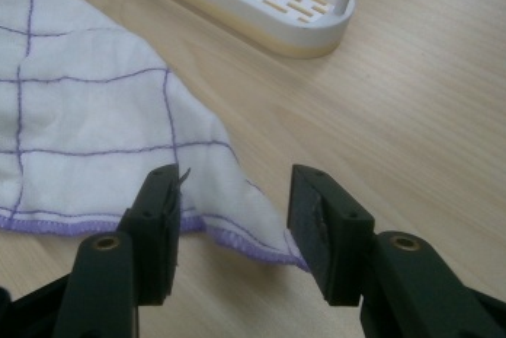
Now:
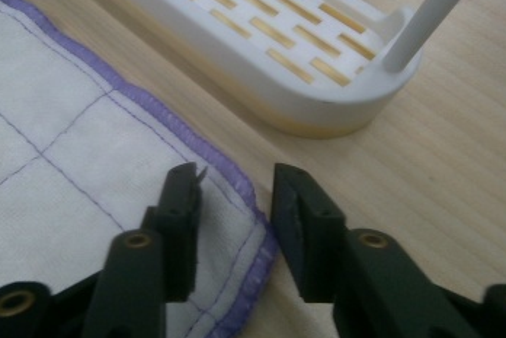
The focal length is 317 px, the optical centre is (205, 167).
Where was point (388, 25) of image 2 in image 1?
out of view
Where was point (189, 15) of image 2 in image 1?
out of view
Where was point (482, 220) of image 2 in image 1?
[393, 95]
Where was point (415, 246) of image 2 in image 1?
[356, 106]
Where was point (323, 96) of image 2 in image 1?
[303, 26]
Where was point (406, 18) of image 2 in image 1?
out of view
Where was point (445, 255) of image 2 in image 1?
[373, 109]
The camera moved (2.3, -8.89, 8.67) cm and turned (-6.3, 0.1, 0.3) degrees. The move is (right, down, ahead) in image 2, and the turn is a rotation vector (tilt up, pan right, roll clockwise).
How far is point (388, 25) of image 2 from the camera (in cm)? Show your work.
Same point in image 1: out of view, so can't triangulate
Estimated depth ≈ 12.4 cm
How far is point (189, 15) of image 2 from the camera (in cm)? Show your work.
Same point in image 1: out of view, so can't triangulate
Estimated depth ≈ 11.9 cm
